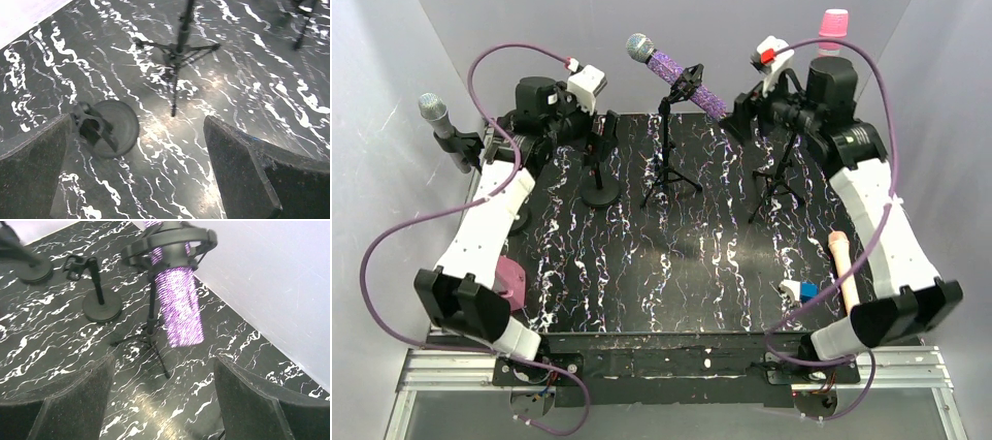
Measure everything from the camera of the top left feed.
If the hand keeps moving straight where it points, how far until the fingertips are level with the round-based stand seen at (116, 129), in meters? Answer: 0.145 meters.
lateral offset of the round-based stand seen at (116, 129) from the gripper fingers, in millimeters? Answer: 46 millimeters to the left.
